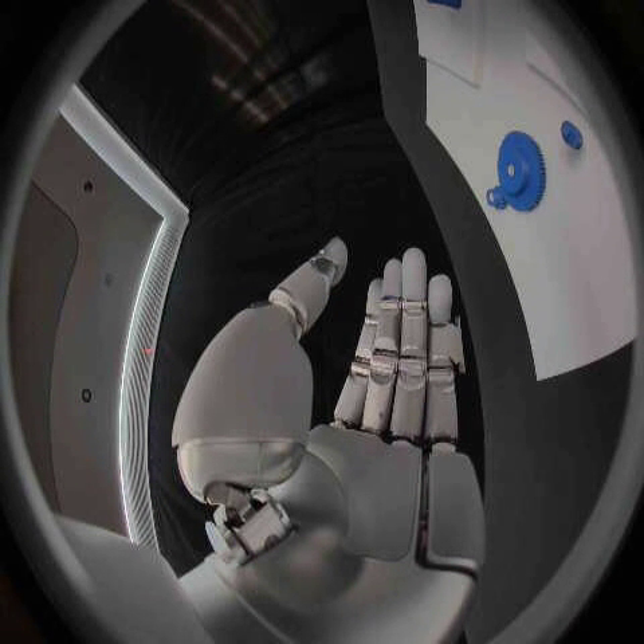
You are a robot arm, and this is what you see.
> Is the gap between the camera and the surface at [483, 259] smaller than 0.11 meters?
no
> I'm trying to figure out if the surface at [369, 267] or the surface at [209, 226] is closer to the camera. Which? Answer in a sentence.
Of the surface at [369, 267] and the surface at [209, 226], the lower depth value goes to the surface at [369, 267].
> which is deeper the surface at [456, 248] or the surface at [407, 193]
Answer in a sentence.
Comparing the surface at [456, 248] with the surface at [407, 193], the object at greater depth is the surface at [407, 193].
> Please report the distance between the lens and the surface at [354, 319]. (in m) Answer in a sentence.
The estimated depth of the surface at [354, 319] from the camera is 0.605 meters.
> What distance is the surface at [459, 183] from the camera at in m? Answer in a sentence.
The estimated depth of the surface at [459, 183] from the camera is 0.205 meters.
> What is the Euclidean distance between the surface at [483, 259] and the surface at [354, 319] in m? Answer in a sentence.
Measured point to point, the surface at [483, 259] and the surface at [354, 319] are 0.434 meters apart.
